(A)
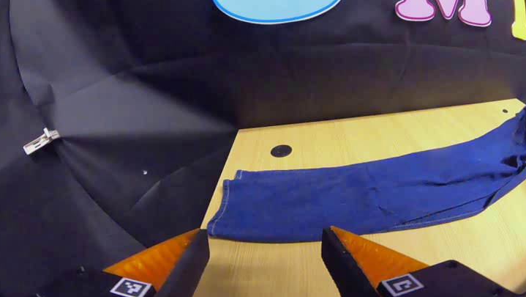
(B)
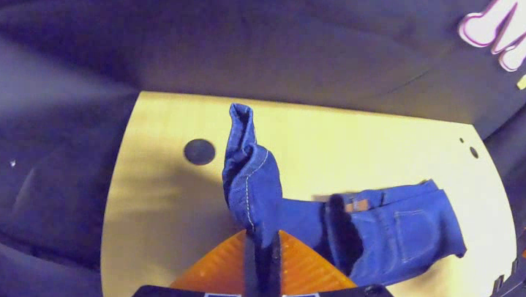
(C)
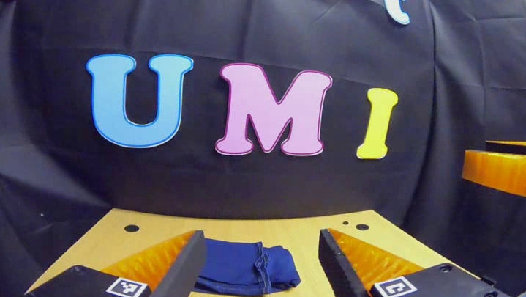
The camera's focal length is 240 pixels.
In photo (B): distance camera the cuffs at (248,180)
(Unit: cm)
The depth is 14.3 cm.

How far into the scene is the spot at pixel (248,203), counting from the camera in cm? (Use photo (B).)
Somewhere near 13.9 cm.

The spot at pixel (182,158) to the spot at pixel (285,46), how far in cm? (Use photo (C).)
It comes to 44.5 cm.

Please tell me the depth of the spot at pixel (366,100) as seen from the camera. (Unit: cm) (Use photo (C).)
The camera is 65.3 cm from the spot at pixel (366,100).

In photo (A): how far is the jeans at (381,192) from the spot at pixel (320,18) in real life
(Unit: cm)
~39.8 cm

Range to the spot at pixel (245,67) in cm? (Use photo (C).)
Close to 55.2 cm.

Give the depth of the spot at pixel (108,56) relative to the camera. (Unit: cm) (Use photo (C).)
Somewhere near 47.4 cm.

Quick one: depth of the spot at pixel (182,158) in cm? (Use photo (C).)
It's about 62.8 cm away.

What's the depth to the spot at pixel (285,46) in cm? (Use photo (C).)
Looks like 54.7 cm.

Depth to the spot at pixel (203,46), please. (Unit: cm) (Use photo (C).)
It's about 51.6 cm away.

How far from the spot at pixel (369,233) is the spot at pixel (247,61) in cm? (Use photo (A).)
It comes to 45.3 cm.

